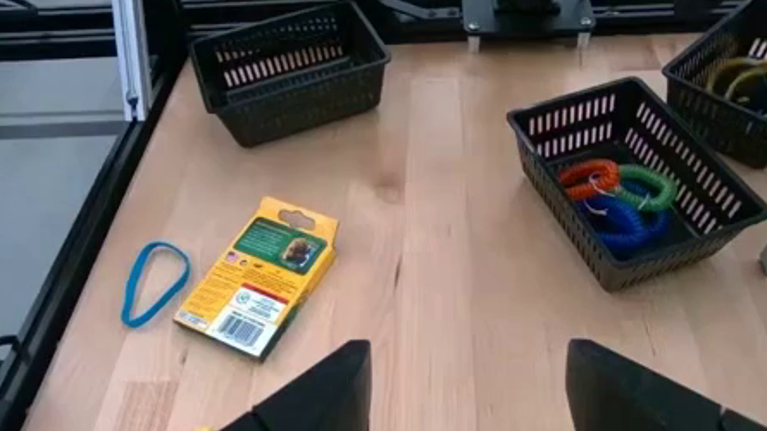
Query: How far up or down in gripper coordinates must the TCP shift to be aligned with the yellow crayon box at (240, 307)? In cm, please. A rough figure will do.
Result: Shift 10cm down.
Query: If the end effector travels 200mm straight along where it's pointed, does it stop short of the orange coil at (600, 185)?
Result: yes
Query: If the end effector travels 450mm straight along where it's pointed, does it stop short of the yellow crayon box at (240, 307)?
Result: no
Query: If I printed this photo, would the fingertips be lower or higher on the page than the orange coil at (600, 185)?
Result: In the photo, the fingertips appear lower than the orange coil at (600, 185).
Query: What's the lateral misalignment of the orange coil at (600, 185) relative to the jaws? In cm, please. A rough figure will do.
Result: Just about 11cm right.
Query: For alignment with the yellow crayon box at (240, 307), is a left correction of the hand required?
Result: yes
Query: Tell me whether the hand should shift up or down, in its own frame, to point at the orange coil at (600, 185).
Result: It's down in the gripper's frame.
